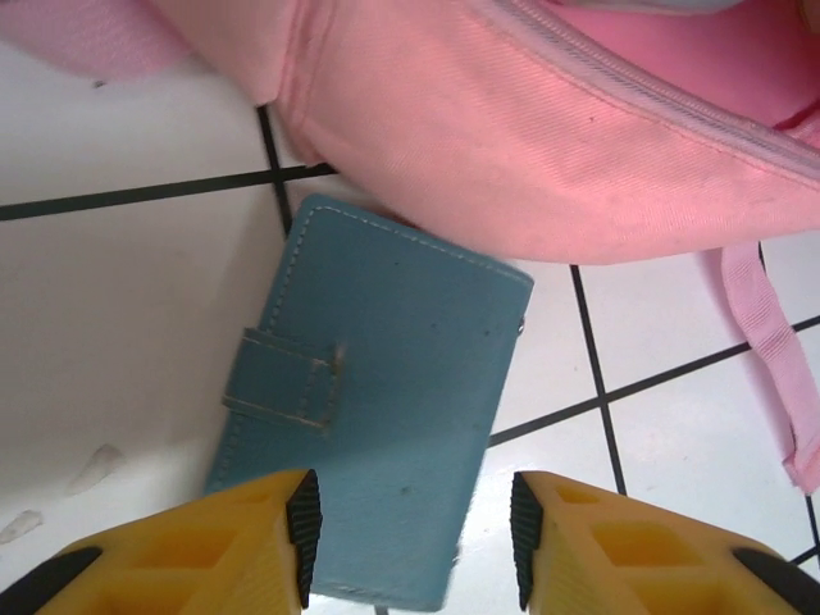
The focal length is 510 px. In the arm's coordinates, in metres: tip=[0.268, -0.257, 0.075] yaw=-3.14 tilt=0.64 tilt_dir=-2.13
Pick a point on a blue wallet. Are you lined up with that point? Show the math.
Blue wallet: pixel (386, 386)
Spot straight below the gripper: (341, 441)
Offset right in the picture: about 0.014 m
Offset up in the picture: about 0.015 m
Picture right, in the arm's axes = (cos(yaw), sin(yaw)) = (cos(-3.14), sin(-3.14)) = (-1.000, -0.002)
Picture up, in the arm's axes = (-sin(yaw), cos(yaw)) = (0.002, -1.000)
Move = offset right * picture right + offset up * picture up = 0.014 * (-1.000, -0.002) + 0.015 * (0.002, -1.000) = (-0.014, -0.015) m
New position = tip + move = (0.268, -0.257) + (-0.014, -0.015) = (0.254, -0.272) m
Length of the move = sqrt((-0.014)^2 + (-0.015)^2) = 0.021 m
Lined up (within 0.02 m)? 0.021 >= 0.02, so no
